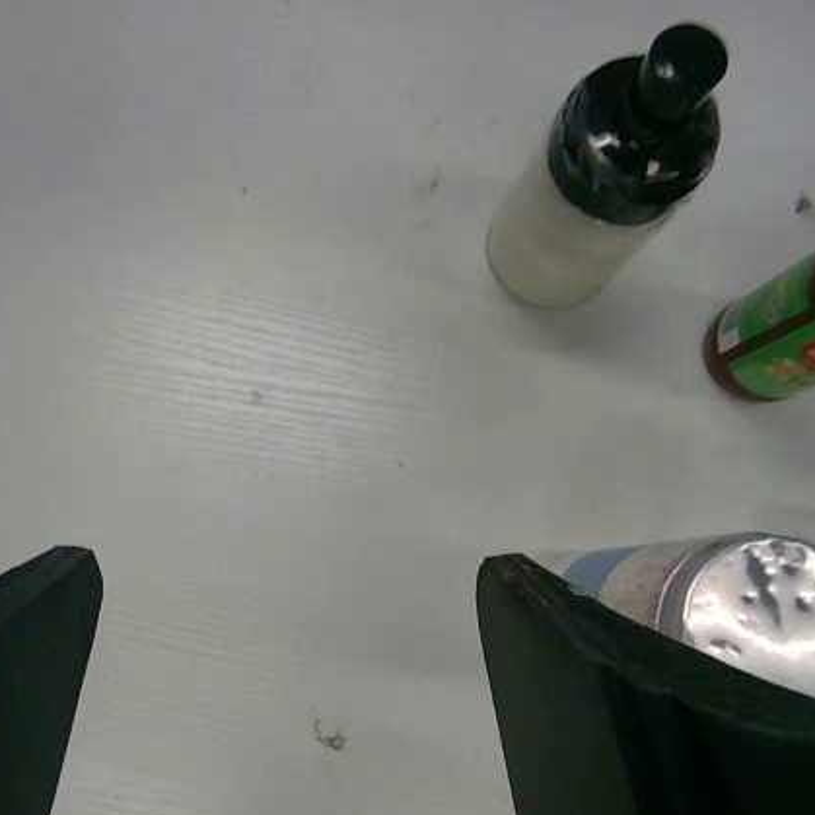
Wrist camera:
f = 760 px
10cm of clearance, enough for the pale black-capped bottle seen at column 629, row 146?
Yes.
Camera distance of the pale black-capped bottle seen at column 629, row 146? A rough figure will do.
10in.
